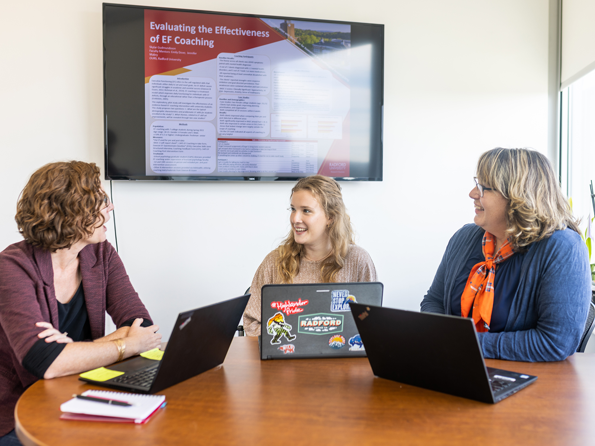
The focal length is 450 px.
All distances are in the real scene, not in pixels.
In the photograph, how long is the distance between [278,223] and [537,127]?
1773 mm

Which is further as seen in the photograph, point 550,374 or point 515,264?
point 515,264

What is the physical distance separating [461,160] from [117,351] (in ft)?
7.64

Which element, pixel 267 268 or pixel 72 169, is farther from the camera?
pixel 267 268

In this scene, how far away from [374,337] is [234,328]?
0.44 metres

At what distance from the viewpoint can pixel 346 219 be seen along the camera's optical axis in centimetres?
213

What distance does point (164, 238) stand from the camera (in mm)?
2614

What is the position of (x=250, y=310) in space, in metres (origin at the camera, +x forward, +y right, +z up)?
(1.98, -0.20, -0.38)

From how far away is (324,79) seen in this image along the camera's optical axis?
271 centimetres

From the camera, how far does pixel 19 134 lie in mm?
2436

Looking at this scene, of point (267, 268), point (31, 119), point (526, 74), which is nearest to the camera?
point (267, 268)

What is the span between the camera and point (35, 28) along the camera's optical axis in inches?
95.3

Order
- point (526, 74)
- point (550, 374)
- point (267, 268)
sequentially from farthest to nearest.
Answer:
point (526, 74), point (267, 268), point (550, 374)

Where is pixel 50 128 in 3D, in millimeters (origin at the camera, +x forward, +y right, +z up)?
(2463, -1337, 513)

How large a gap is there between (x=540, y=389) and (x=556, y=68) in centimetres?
245

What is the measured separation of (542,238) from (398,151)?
138cm

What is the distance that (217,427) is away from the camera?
98cm

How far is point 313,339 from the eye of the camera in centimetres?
138

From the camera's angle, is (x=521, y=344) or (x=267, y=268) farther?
(x=267, y=268)

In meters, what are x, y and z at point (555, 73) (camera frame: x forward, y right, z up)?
(2.89, 1.65, 0.95)

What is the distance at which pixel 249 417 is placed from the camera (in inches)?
40.2

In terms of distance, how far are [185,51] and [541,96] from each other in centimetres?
222

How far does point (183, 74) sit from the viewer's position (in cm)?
253
